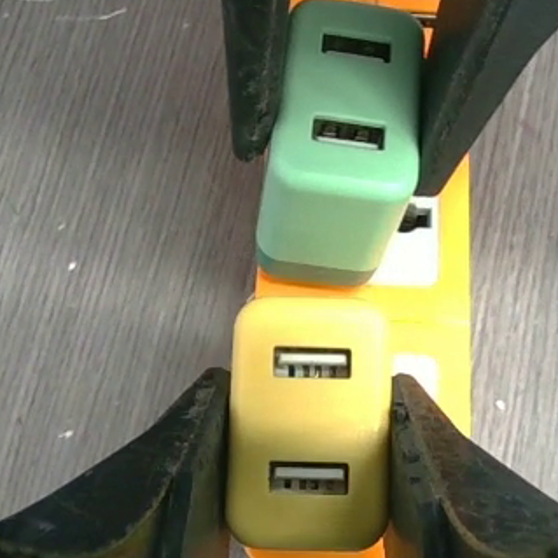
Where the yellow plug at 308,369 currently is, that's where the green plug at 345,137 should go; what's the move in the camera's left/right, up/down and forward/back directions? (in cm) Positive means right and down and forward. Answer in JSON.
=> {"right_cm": -0.6, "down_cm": 3.9, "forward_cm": -1.0}
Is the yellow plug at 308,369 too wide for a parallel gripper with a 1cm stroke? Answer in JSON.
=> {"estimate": true}
